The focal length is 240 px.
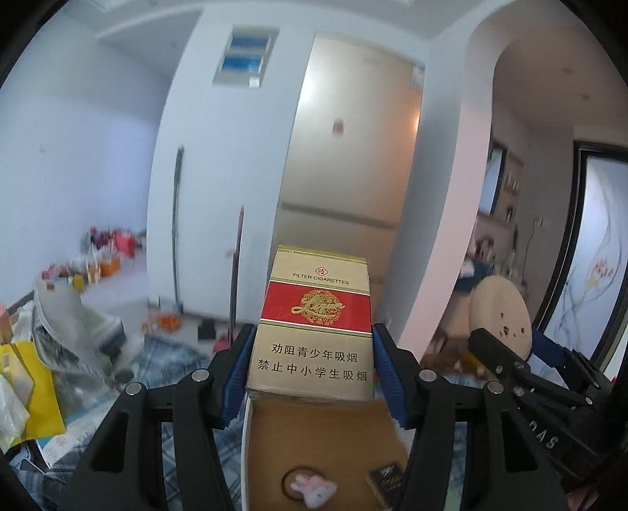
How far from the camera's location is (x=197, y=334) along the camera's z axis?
1477mm

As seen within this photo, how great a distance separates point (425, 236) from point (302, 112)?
87.6 centimetres

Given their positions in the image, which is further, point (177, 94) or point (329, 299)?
point (177, 94)

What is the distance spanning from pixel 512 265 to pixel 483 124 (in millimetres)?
1215

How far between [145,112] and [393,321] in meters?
3.633

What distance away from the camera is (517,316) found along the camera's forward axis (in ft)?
0.477

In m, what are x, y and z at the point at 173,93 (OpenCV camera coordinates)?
(-0.932, -1.137, 1.087)

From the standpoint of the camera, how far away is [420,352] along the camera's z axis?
134.5 centimetres

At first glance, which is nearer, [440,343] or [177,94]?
[177,94]

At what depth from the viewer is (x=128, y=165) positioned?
218.9cm

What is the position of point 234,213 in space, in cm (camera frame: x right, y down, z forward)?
(-48.7, -31.8, 141.1)

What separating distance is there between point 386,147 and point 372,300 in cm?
67.7

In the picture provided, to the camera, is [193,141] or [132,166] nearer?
[193,141]

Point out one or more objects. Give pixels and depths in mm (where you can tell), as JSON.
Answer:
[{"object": "small dark packet", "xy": [387, 482]}, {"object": "open cardboard box", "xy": [330, 440], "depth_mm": 280}, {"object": "pink plush hair tie", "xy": [312, 488]}, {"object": "disc", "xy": [501, 315], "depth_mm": 142}]

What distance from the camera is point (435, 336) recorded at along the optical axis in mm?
1767

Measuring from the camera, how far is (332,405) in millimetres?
91

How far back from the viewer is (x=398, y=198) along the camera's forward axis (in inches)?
37.45

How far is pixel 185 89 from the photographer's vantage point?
109.3 centimetres
